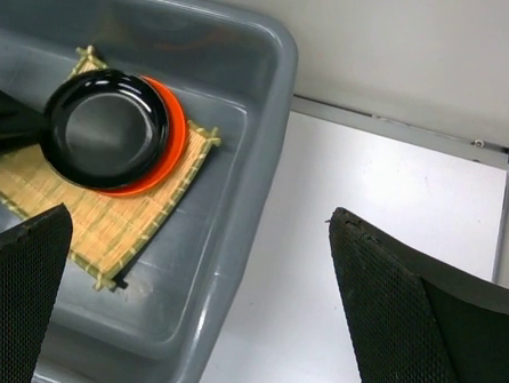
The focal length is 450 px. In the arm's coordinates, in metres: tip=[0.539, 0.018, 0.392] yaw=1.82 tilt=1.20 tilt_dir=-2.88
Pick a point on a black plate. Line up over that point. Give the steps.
Black plate: at (104, 143)
Spot straight below the gripper: (222, 272)
Error right in the picture ~ -0.148 m
Error up in the picture ~ 0.162 m
Picture right, in the arm's axes = (cos(yaw), sin(yaw)) = (cos(1.82), sin(1.82)) = (-0.247, 0.969)
Picture up, in the arm's axes = (-sin(yaw), cos(yaw)) = (-0.969, -0.247)
Move = error right * picture right + error up * picture up = -0.148 * (-0.247, 0.969) + 0.162 * (-0.969, -0.247) = (-0.120, -0.183) m
New position = tip + move = (0.539, 0.018) + (-0.120, -0.183) = (0.419, -0.165) m
Distance to move = sqrt((-0.120)**2 + (-0.183)**2) = 0.219 m
Lined up before the move (within 0.02 m)? 0.219 >= 0.02, so no
